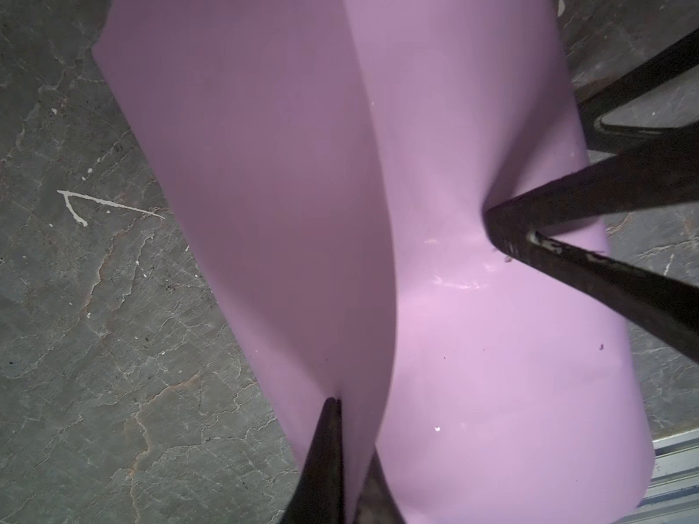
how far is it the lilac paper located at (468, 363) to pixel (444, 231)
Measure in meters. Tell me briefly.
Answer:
Pixel (444, 231) lies at a distance from the lilac paper located at (468, 363) of about 0.05 meters.
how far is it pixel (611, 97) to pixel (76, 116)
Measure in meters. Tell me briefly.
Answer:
Pixel (76, 116) lies at a distance from pixel (611, 97) of about 0.28 meters.
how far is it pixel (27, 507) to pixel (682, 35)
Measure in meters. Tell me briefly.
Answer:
Pixel (682, 35) lies at a distance from pixel (27, 507) of about 0.62 meters.
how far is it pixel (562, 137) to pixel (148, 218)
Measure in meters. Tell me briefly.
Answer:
Pixel (148, 218) lies at a distance from pixel (562, 137) of about 0.22 meters.
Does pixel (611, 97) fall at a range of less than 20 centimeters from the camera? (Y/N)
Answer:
Y.
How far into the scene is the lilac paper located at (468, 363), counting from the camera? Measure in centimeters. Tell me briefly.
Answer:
In camera coordinates, the lilac paper located at (468, 363) has a depth of 11 centimeters.
